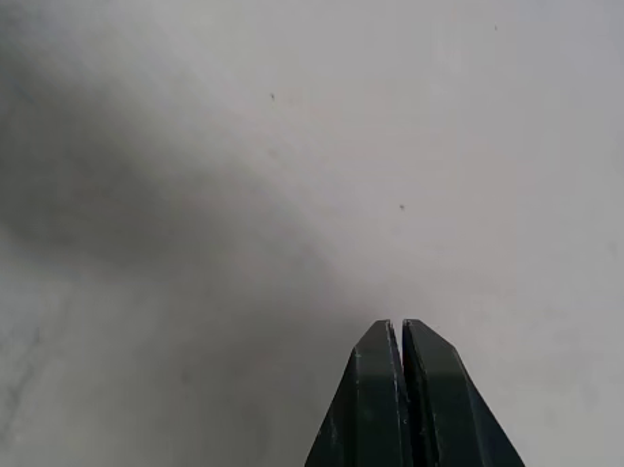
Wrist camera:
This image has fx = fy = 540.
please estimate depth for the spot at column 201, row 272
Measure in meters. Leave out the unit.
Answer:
0.109
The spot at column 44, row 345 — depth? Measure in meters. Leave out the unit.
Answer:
0.092
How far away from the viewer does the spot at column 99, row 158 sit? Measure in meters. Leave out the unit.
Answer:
0.108
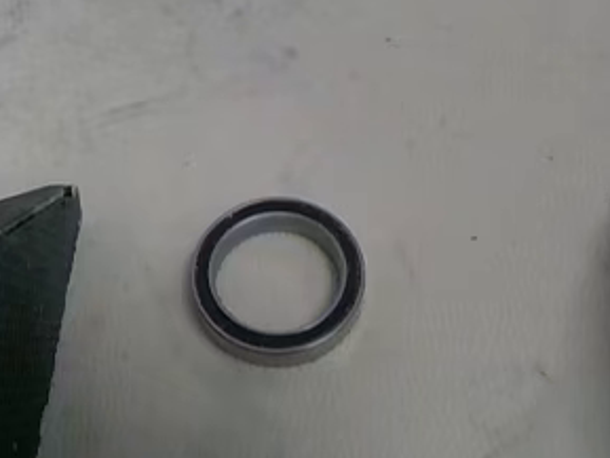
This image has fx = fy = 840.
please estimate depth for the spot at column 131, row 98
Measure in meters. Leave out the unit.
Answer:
0.122
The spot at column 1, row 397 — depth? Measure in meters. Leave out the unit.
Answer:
0.077
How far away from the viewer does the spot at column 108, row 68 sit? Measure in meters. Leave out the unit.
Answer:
0.125
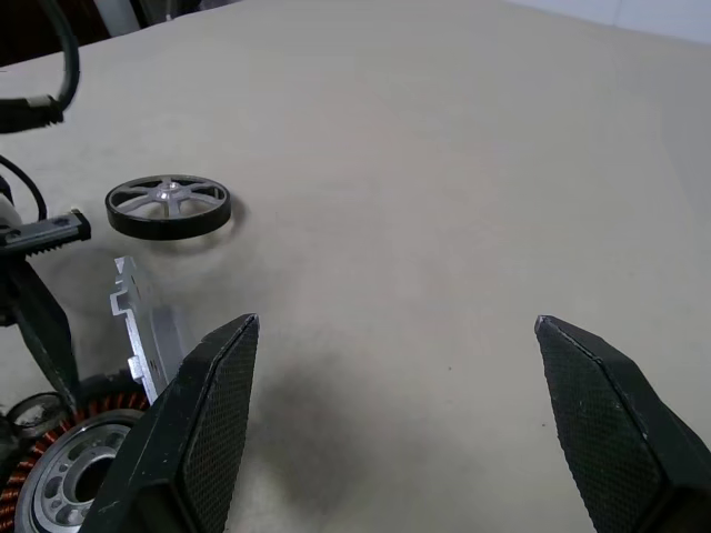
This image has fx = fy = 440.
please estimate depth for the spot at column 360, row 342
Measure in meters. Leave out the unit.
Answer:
0.181
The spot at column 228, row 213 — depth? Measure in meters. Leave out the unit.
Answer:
0.245
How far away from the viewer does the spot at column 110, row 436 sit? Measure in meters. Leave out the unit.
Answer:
0.138
